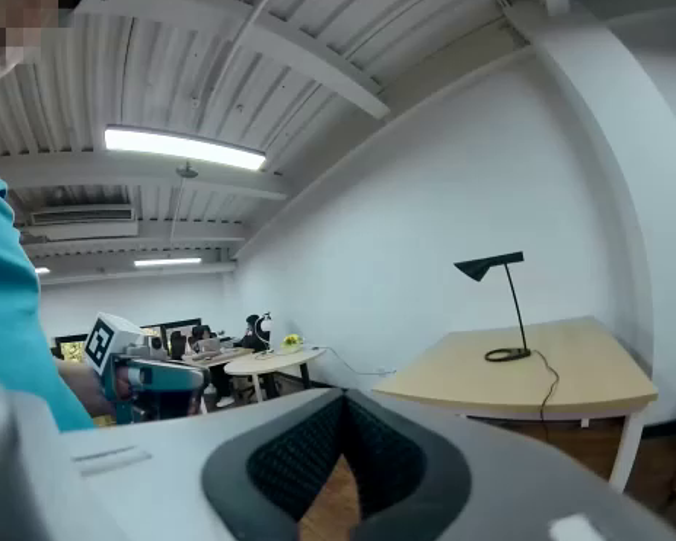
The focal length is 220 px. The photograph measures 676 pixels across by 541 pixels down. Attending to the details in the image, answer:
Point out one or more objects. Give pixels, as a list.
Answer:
- lamp (504, 261)

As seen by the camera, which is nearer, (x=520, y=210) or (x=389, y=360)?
(x=520, y=210)

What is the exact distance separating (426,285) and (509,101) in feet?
5.50

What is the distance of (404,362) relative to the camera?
75.44 inches

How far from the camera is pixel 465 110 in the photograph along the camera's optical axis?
146.3 centimetres

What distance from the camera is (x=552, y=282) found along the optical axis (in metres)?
1.08

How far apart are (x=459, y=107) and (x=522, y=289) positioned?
1.59m

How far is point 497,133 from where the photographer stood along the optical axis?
1.30 metres

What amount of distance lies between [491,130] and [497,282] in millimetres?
1190

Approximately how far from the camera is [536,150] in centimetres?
110.6

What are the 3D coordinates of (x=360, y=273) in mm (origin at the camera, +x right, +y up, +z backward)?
(240, -30, -2335)

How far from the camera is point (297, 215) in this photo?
10.493ft

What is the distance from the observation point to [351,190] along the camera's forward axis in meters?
2.42

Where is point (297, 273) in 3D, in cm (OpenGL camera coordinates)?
(-59.0, -4.1, -320.7)

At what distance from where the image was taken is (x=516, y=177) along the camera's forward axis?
124.0 cm

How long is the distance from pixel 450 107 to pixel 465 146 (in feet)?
1.44

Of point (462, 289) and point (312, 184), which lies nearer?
point (462, 289)
